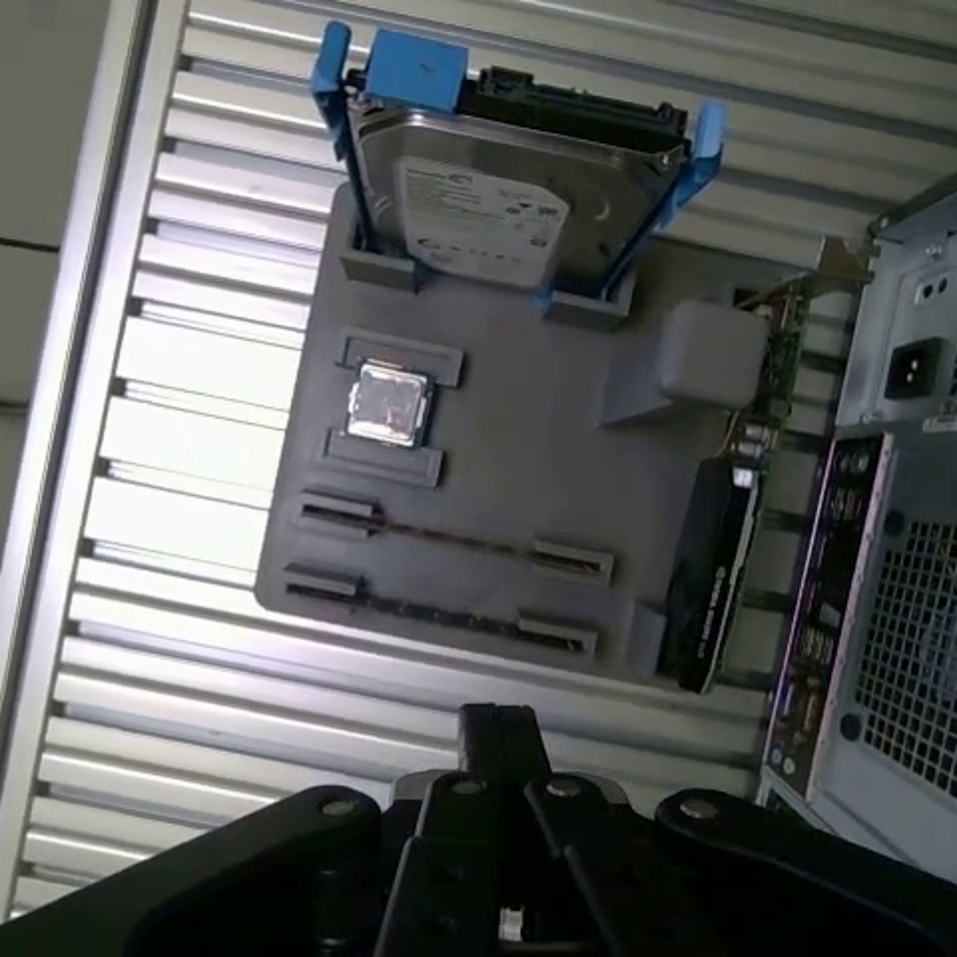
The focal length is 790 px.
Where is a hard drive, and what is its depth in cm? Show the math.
Position in the image: (501, 178)
Endpoints: (333, 132), (675, 210)
Size in the image = sqrt((675 - 333)^2 + (210 - 132)^2) = 351 px
True size: about 11.0 cm
Distance from the camera = focal length * true size / size in the image = 790 * 11.0 / 351 = 24.8 cm
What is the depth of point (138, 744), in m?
0.380
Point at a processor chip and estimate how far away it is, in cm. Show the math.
Position in the image: (389, 399)
Endpoints: (349, 396), (425, 412)
Size in the image = sqrt((425 - 349)^2 + (412 - 396)^2) = 78 px
True size: about 3.5 cm
Distance from the camera = focal length * true size / size in the image = 790 * 3.5 / 78 = 35.4 cm
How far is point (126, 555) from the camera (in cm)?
37.8
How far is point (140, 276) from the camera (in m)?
0.376
